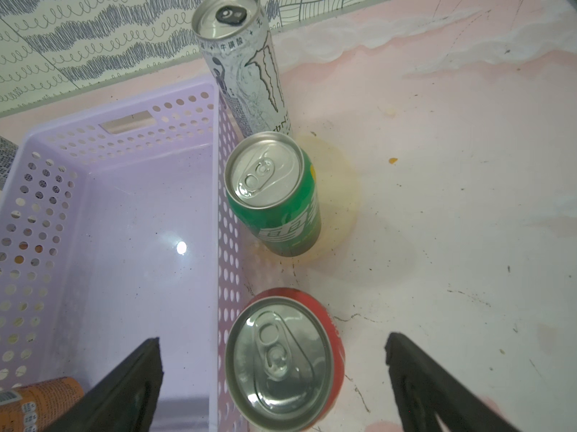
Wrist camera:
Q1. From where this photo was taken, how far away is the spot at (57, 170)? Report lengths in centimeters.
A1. 29.7 cm.

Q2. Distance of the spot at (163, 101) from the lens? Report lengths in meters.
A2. 0.258 m from the camera.

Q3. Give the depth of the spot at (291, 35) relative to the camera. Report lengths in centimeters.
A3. Estimated at 36.8 cm.

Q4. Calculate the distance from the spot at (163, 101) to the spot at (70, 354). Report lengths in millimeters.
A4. Approximately 280 mm.

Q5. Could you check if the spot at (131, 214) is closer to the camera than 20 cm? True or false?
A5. false

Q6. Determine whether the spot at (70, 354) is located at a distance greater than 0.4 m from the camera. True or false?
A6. false

